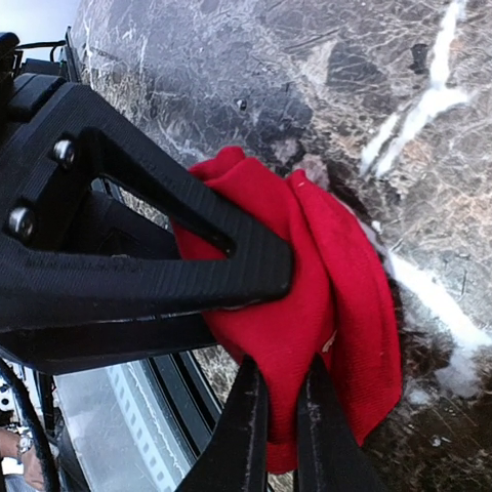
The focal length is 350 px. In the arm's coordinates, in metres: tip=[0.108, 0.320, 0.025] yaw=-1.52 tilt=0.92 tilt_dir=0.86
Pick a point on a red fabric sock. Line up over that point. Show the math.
Red fabric sock: pixel (336, 313)
Going straight down, the gripper lands at: (331, 352)
Gap right in the picture: about 0.007 m
Gap up in the picture: about 0.014 m
Picture right, in the arm's axes = (cos(yaw), sin(yaw)) = (cos(-1.52), sin(-1.52)) = (0.051, -0.999)
Picture up, in the arm's axes = (-sin(yaw), cos(yaw)) = (0.999, 0.051)
Move = gap right * picture right + gap up * picture up = 0.007 * (0.051, -0.999) + 0.014 * (0.999, 0.051) = (0.014, -0.006) m
New position = tip + move = (0.108, 0.320) + (0.014, -0.006) = (0.122, 0.314) m
Length of the move = sqrt(0.014^2 + (-0.006)^2) = 0.015 m
Lined up already (within 0.02 m)? 0.015 < 0.02, so yes
